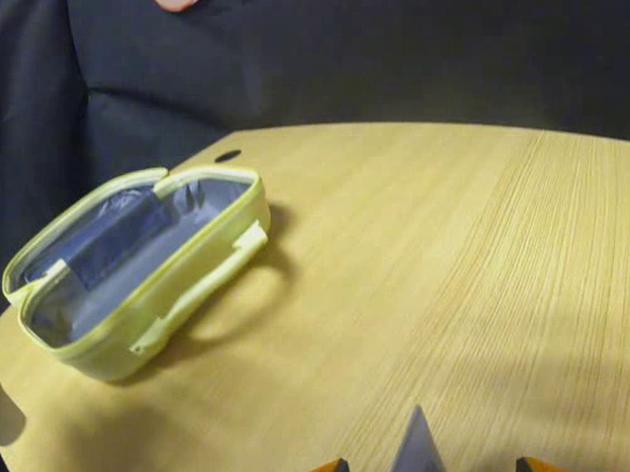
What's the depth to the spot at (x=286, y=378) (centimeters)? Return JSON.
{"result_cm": 27.5}
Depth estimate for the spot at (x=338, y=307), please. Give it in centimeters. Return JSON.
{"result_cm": 32.1}
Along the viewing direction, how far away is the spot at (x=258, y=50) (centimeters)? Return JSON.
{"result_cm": 66.6}
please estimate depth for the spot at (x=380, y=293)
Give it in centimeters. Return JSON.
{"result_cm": 31.9}
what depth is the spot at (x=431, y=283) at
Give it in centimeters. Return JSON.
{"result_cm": 31.0}
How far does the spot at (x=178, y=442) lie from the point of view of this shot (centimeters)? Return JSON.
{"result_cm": 25.4}
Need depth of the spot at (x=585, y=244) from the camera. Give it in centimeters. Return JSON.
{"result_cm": 28.9}
